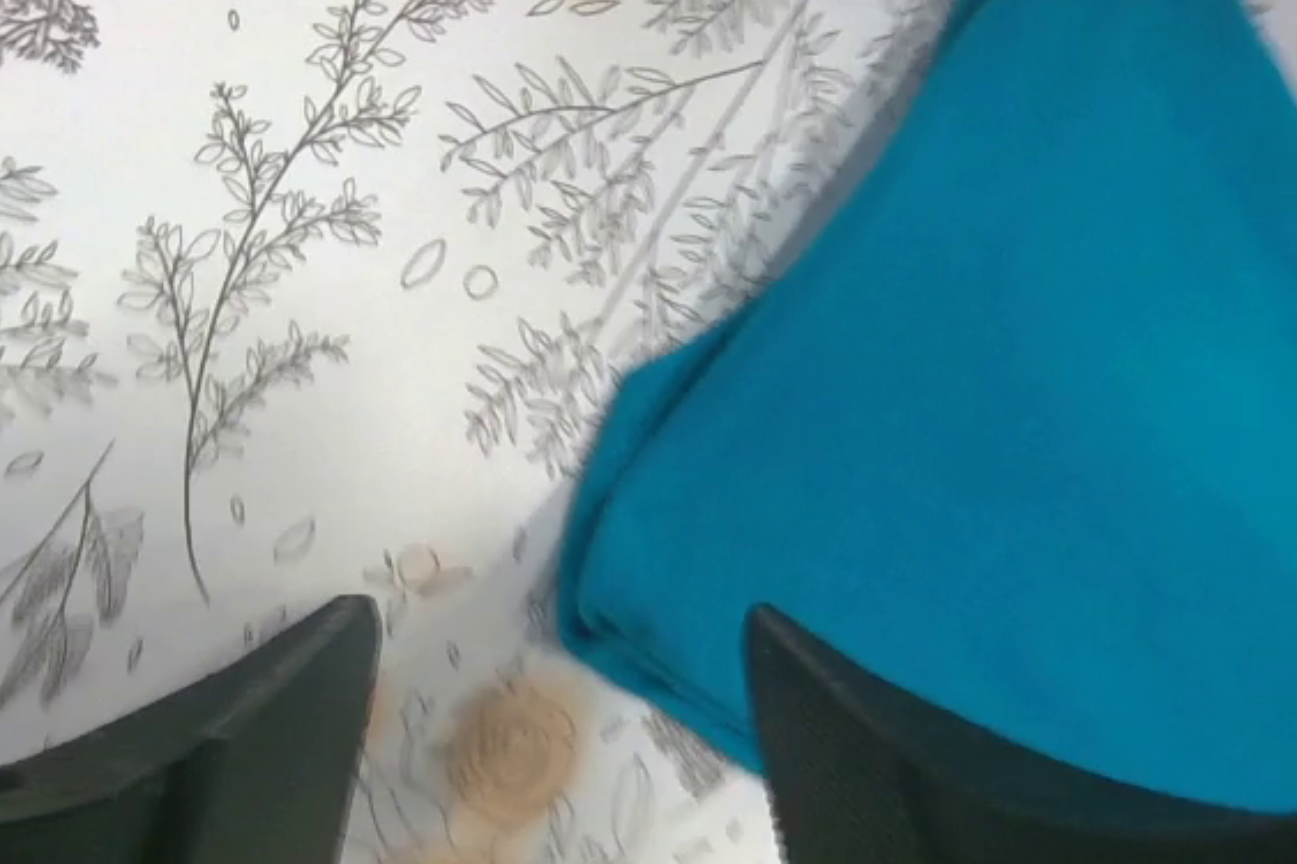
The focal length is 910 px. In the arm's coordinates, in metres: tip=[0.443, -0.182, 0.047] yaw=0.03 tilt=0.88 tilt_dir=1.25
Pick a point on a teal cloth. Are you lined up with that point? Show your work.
Teal cloth: pixel (1000, 443)
Spot straight below the gripper: (493, 592)
Gap right in the picture: about 0.117 m
Gap up in the picture: about 0.031 m
Picture right, in the arm's axes = (cos(yaw), sin(yaw)) = (cos(0.03), sin(0.03)) = (1.000, 0.030)
Picture up, in the arm's axes = (-sin(yaw), cos(yaw)) = (-0.030, 1.000)
Move = gap right * picture right + gap up * picture up = 0.117 * (1.000, 0.030) + 0.031 * (-0.030, 1.000) = (0.116, 0.035) m
New position = tip + move = (0.443, -0.182) + (0.116, 0.035) = (0.559, -0.147) m
Distance to move = sqrt(0.116^2 + 0.035^2) = 0.121 m
Lined up (within 0.02 m)? 0.121 >= 0.02, so no
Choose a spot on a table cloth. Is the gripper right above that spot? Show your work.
Table cloth: pixel (263, 261)
Spot straight below the gripper: (493, 592)
Gap right in the picture: about -0.042 m
Gap up in the picture: about 0.060 m
Picture right, in the arm's axes = (cos(yaw), sin(yaw)) = (cos(0.03), sin(0.03)) = (1.000, 0.030)
Picture up, in the arm's axes = (-sin(yaw), cos(yaw)) = (-0.030, 1.000)
Move = gap right * picture right + gap up * picture up = -0.042 * (1.000, 0.030) + 0.060 * (-0.030, 1.000) = (-0.044, 0.059) m
New position = tip + move = (0.443, -0.182) + (-0.044, 0.059) = (0.399, -0.123) m
Distance to move = sqrt((-0.044)^2 + 0.059^2) = 0.074 m
Lined up (within 0.02 m)? 0.074 >= 0.02, so no
